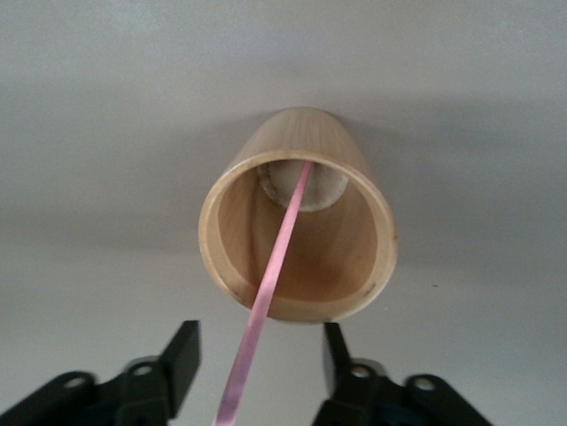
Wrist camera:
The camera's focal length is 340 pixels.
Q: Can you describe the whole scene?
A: A light wooden cup lies on a plain pale grey surface with its open end facing the camera. A thin pink stick pokes into the cup and runs down to the bottom edge of the photo. Two black gripper fingers reach in from the lower corners.
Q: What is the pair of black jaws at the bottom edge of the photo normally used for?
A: They are normally used for gripping and holding objects.
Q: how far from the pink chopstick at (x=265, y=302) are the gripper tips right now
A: 2.5 centimetres.
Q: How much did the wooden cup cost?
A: The photo doesn't show what the cup cost, so I can't tell.
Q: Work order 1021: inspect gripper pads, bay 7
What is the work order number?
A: 1021
